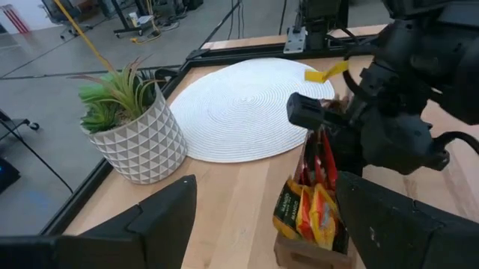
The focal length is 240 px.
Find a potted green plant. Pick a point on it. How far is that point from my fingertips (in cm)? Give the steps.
Where the fingertips would meet: at (264, 179), depth ~ 11.0 cm
Potted green plant: at (130, 127), depth ~ 33.8 cm
Forward = object depth - fingertip depth = 33.8 - 11.0 = 22.8 cm
Right of the fingertips ~ -16.5 cm
Down from the fingertips ~ -3.3 cm
Distance = sqrt(forward**2 + right**2 + down**2) = sqrt(22.8**2 + (-16.5)**2 + (-3.3)**2) = 28.3 cm
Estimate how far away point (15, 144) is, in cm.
241.5
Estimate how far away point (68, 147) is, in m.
2.201
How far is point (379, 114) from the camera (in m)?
0.230
